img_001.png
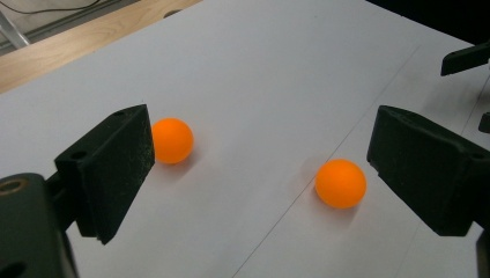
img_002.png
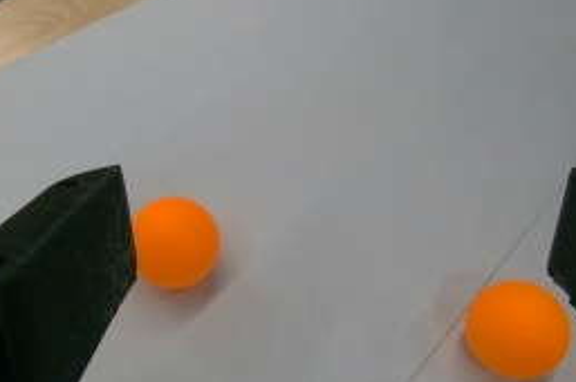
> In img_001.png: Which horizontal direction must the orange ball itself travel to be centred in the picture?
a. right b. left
b.
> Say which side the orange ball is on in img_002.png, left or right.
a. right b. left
a.
